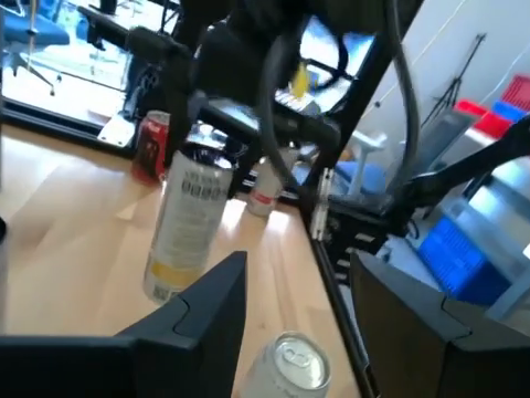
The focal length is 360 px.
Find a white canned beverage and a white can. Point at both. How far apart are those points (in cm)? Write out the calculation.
White canned beverage: pixel (289, 372), depth: about 28.5 cm
White can: pixel (263, 198), depth: about 69.2 cm
Gap across the image: about 14.6 cm
Depth gap = 69.2 - 28.5 = 40.7 cm
Straight-line distance = sqrt(gap across the image^2 + depth gap^2) = sqrt(14.6^2 + 40.7^2) = 43.2 cm
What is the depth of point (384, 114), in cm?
325.5
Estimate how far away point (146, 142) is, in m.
0.608
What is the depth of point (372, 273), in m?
0.086
